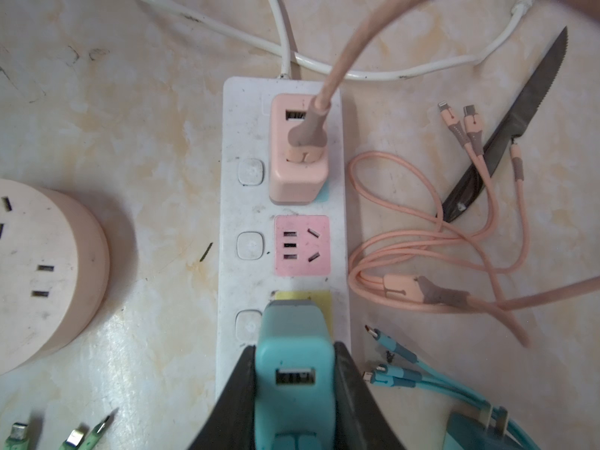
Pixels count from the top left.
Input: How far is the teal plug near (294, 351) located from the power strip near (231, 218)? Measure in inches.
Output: 3.5
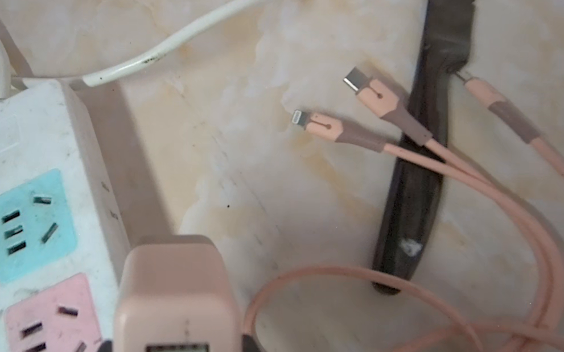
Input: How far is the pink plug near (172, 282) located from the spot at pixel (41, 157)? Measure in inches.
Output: 4.0
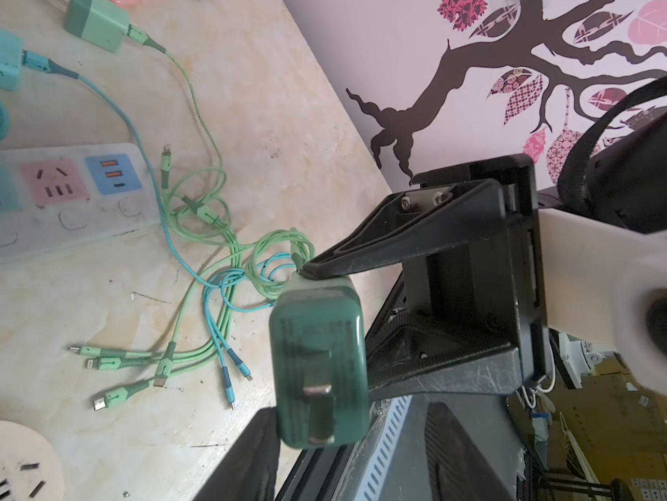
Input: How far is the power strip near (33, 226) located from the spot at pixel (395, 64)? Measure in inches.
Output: 26.5
